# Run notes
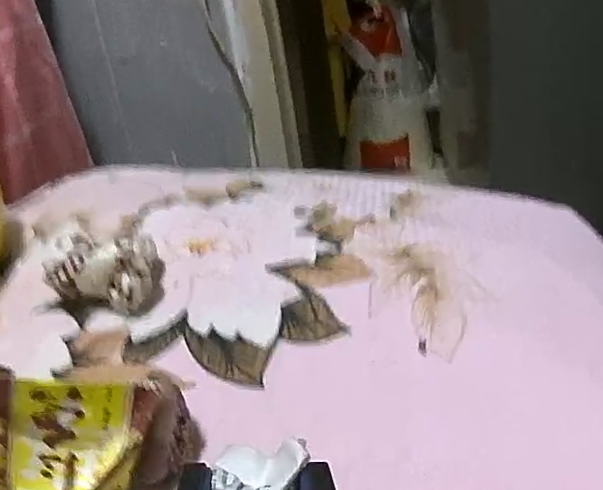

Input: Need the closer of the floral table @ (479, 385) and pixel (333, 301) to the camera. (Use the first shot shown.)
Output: the floral table @ (479, 385)
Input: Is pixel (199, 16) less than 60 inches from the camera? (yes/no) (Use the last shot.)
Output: yes
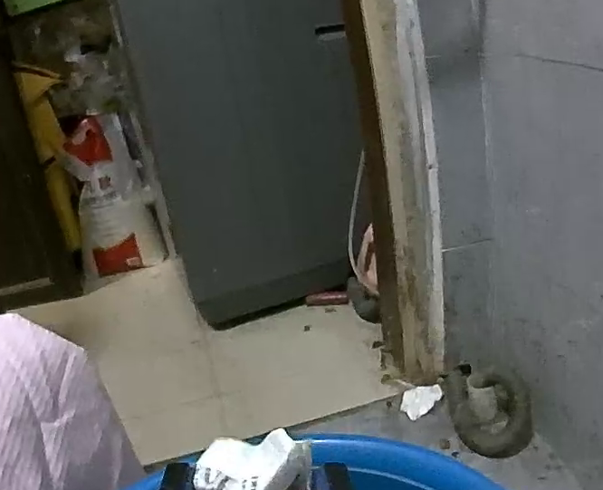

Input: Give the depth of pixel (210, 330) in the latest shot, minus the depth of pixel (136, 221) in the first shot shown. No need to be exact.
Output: 39 inches
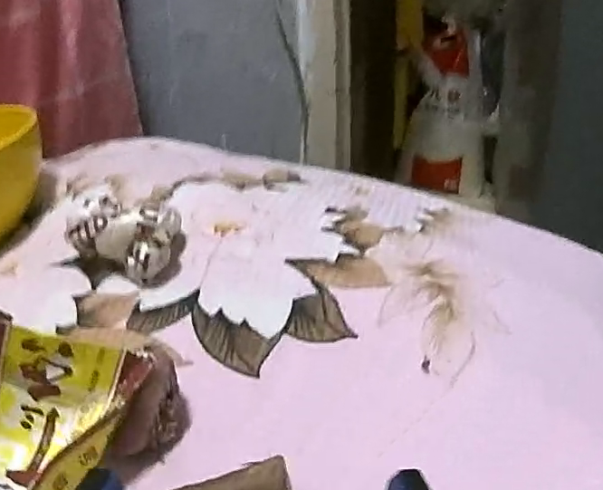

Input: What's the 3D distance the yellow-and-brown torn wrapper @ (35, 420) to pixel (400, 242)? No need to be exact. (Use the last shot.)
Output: 6 inches
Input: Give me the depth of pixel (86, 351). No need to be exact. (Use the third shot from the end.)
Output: 9 inches
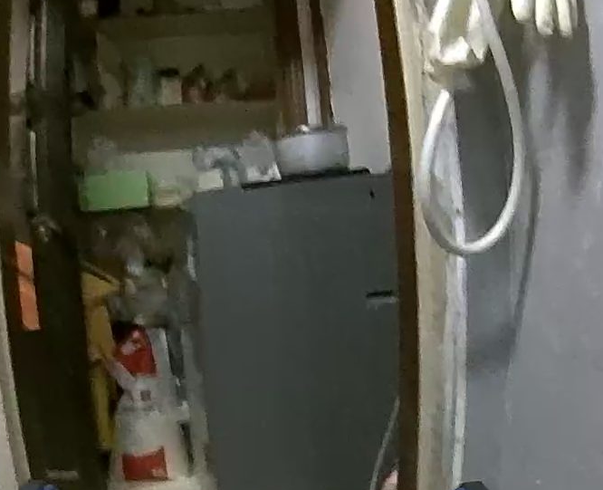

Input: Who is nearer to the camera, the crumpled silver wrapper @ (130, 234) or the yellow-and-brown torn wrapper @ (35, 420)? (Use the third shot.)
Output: the yellow-and-brown torn wrapper
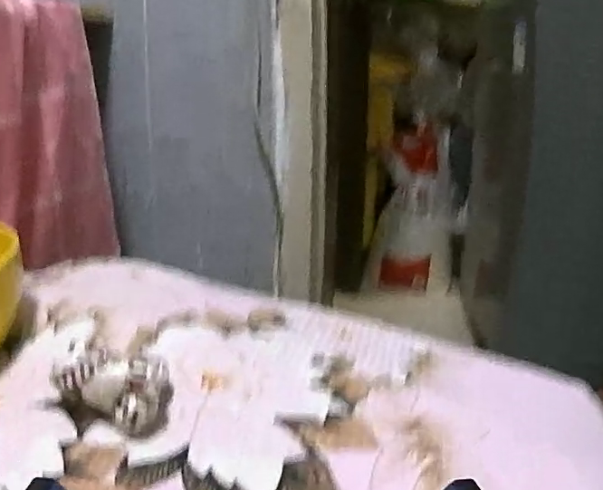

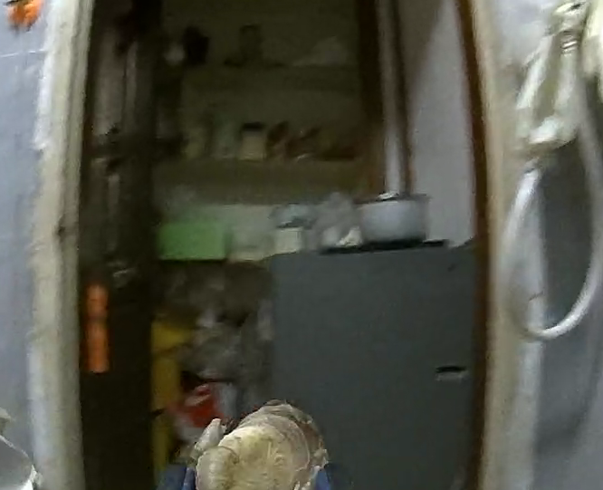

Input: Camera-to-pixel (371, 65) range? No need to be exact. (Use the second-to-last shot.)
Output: 57 inches
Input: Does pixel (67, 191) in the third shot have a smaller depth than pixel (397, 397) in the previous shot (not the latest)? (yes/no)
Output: no
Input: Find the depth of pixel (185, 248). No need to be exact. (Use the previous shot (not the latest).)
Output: 28 inches
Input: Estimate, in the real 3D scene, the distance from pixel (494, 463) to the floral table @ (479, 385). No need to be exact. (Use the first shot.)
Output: 1 inch
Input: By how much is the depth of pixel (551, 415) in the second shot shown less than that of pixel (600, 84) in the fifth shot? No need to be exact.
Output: 5 inches
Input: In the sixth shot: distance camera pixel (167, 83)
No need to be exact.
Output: 81 inches
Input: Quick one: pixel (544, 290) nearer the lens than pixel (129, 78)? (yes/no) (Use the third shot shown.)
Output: yes
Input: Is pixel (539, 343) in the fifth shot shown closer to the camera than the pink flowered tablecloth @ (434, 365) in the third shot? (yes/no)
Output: no
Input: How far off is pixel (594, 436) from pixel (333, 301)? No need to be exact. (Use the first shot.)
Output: 4 inches
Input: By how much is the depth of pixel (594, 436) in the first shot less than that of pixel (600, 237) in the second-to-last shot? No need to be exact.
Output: 32 inches
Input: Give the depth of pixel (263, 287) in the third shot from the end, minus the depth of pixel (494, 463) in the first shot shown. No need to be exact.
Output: 40 inches
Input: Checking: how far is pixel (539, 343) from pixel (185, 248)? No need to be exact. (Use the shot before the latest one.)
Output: 29 inches
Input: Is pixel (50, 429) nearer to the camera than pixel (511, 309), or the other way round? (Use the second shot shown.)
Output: pixel (50, 429)
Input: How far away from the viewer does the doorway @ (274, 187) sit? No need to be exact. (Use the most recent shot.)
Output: 84 inches
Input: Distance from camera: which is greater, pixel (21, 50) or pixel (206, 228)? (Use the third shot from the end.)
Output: pixel (21, 50)
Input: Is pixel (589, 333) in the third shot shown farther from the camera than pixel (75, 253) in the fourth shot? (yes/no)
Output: no
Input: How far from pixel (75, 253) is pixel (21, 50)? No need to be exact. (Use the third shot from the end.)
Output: 26 inches
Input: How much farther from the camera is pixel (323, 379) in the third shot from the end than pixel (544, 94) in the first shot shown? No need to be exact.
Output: 10 inches
